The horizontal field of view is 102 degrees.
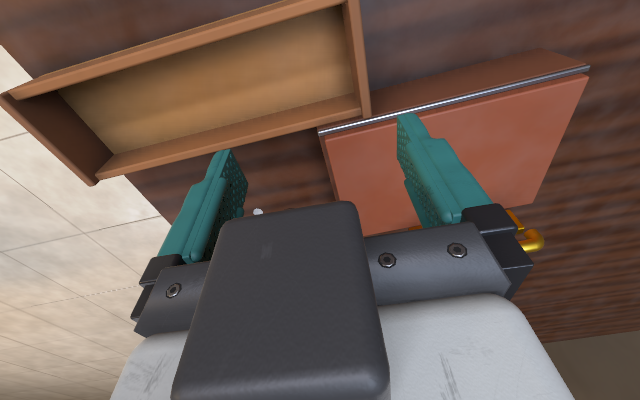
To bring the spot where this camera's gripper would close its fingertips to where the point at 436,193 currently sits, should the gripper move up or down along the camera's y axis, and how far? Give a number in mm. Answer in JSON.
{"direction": "down", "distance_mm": 26}

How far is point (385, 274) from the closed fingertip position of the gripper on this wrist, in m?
0.103

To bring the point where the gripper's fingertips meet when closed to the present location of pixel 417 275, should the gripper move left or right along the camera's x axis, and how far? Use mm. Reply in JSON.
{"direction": "right", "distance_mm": 26}

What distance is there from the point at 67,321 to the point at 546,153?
10.991 feet

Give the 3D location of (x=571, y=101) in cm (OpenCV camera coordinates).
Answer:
(20.5, -8.0, 21.2)

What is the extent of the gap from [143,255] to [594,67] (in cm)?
211.9

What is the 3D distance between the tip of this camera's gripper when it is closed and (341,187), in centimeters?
10.8

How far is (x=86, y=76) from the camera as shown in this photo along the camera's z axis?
0.195 metres

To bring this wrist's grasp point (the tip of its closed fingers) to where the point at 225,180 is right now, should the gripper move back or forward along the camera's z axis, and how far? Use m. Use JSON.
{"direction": "back", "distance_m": 0.024}

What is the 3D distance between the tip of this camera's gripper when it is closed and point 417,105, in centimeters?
11.8

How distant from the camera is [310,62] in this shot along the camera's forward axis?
232mm

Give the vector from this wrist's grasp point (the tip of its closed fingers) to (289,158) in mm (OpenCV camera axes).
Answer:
(-34, -21, 156)

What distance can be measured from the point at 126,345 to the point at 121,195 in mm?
2232

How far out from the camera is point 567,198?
38.6 cm

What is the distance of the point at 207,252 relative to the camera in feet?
0.356

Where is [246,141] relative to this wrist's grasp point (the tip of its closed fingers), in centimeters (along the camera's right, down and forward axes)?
(-6.5, -2.5, 8.2)

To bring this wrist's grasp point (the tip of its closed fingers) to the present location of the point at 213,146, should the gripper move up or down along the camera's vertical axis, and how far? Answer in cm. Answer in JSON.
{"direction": "up", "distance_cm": 2.1}

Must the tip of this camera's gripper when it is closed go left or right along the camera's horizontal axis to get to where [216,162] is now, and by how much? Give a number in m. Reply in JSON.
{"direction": "left", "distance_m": 0.054}

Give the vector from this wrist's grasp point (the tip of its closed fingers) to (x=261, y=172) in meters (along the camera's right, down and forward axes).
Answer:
(-0.070, -0.006, 0.167)

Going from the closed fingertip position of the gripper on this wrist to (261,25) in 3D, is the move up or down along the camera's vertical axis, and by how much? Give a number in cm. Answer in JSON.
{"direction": "up", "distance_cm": 9.2}
